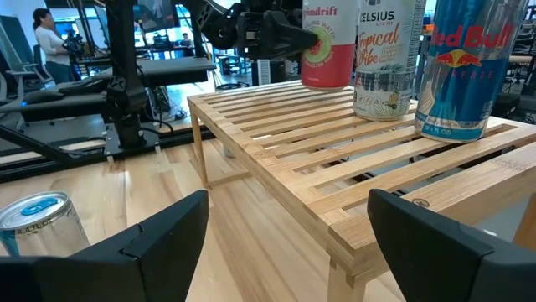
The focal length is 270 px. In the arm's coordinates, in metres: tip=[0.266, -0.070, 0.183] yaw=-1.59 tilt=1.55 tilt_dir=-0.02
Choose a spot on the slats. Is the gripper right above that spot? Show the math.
Slats: pixel (278, 118)
Spot straight below the gripper: (292, 256)
Gap right in the image ≈ 0.002 m
Gap up in the image ≈ 0.204 m
Image right, in the arm's axes = (cos(yaw), sin(yaw)) = (cos(-1.59), sin(-1.59)) = (-0.019, -1.000)
Image up, in the arm's axes = (-sin(yaw), cos(yaw)) = (1.000, -0.019)
Move = gap right × image right + gap up × image up = 0.002 × (-0.019, -1.000) + 0.204 × (1.000, -0.019) = (0.204, -0.006) m
Target = tip + move = (0.266, -0.070) + (0.204, -0.006) = (0.470, -0.076) m
Length of the move = √(0.204² + (-0.006)²) = 0.204 m
Lined up (within 0.02 m)? 0.204 ≥ 0.02, so no
